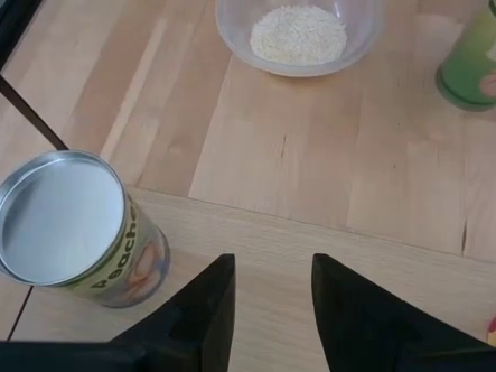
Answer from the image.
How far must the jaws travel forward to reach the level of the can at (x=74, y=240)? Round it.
0.06 meters forward.

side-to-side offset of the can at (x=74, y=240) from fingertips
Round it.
Should be 0.09 meters left.

